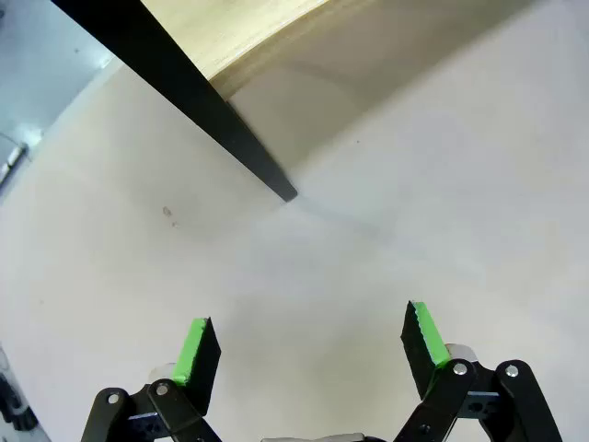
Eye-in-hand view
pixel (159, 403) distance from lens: 0.08 m
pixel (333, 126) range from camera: 0.23 m
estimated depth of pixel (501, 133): 0.22 m
